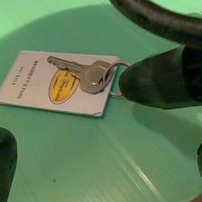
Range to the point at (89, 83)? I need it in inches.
I'd say 8.3 in.
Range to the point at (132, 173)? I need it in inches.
I'd say 7.0 in.
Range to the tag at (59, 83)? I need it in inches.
I'd say 8.6 in.
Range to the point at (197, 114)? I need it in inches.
I'd say 7.6 in.
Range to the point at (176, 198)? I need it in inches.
I'd say 6.5 in.
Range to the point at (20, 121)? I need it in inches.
I'd say 8.2 in.
